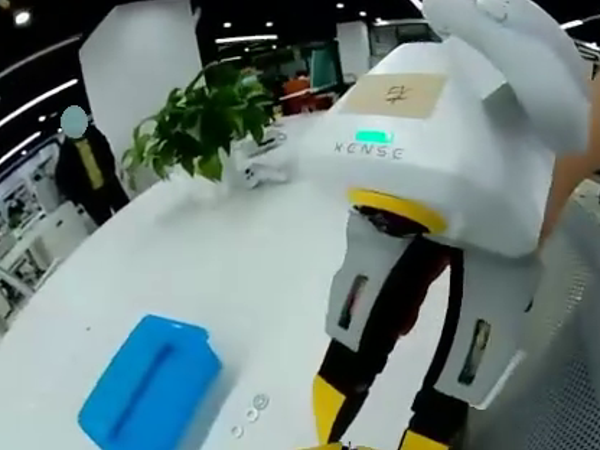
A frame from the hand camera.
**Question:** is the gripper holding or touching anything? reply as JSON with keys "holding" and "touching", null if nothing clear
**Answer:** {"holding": null, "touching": null}

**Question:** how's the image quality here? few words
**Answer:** Soft and slightly blurry, wide-angle distortion

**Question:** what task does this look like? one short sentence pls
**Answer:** Looks like a tabletop pick-and-place task with small rings and a blue object.

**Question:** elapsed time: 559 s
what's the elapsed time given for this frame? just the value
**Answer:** 559 s

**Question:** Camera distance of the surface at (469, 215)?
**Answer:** 0.060 m

